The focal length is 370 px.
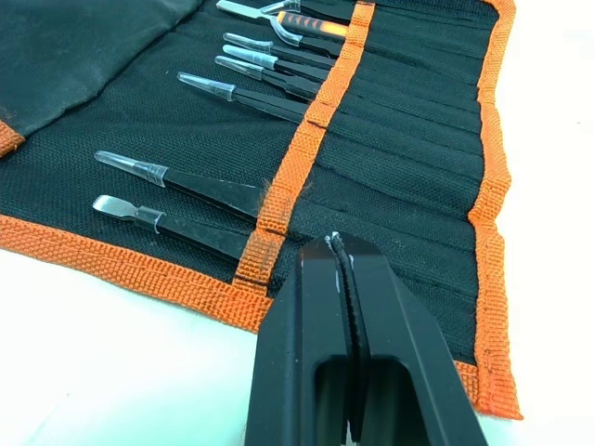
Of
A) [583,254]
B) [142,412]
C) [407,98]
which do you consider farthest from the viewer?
[407,98]

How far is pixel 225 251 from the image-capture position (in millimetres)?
110

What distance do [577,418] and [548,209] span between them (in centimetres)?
7.2

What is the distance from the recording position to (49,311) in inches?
3.86

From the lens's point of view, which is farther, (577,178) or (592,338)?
(577,178)

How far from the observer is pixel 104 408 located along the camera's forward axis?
8.6 cm

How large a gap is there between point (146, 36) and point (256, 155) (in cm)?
9.2

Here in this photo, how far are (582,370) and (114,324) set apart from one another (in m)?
0.131

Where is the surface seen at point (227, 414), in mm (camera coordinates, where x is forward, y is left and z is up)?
(88, 17, -48)

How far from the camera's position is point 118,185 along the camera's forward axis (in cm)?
12.2

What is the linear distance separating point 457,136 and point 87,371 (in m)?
0.155

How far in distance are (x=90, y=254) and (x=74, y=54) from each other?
0.100 meters

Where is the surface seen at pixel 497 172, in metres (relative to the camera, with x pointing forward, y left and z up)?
(0.139, -0.078, 0.018)

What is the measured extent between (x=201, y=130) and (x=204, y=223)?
4.3cm

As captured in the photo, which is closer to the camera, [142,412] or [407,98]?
[142,412]

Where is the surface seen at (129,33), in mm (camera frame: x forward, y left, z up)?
(166, 77, 86)

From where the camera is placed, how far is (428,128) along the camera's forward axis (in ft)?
0.507

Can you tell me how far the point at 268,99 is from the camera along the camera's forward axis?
15.3 cm

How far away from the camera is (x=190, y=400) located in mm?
89

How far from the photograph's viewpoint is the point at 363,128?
147mm

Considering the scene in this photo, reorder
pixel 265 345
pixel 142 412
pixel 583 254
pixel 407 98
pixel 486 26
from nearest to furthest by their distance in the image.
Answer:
1. pixel 265 345
2. pixel 142 412
3. pixel 583 254
4. pixel 407 98
5. pixel 486 26

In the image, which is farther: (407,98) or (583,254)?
(407,98)

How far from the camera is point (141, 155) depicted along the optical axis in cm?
12.7
